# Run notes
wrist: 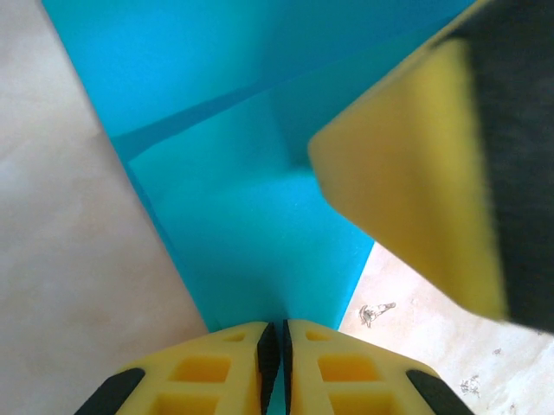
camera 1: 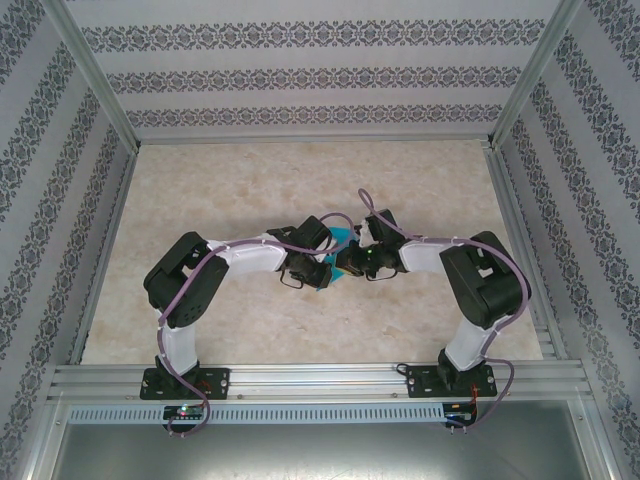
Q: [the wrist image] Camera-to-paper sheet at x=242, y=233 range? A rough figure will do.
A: 8 centimetres.
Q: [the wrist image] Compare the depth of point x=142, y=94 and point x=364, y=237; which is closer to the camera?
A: Point x=142, y=94.
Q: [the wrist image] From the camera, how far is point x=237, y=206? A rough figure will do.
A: 8 centimetres.
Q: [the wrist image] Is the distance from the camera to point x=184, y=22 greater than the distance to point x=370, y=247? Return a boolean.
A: False
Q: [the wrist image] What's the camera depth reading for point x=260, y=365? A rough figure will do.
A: 8 centimetres.
